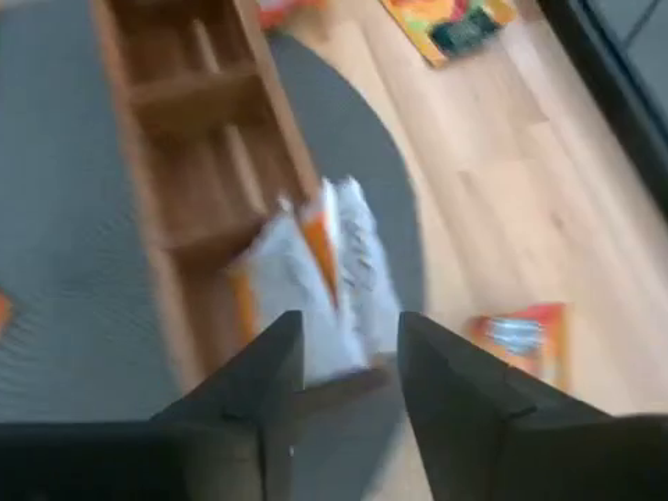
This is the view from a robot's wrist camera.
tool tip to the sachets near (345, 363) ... 4.8 cm.
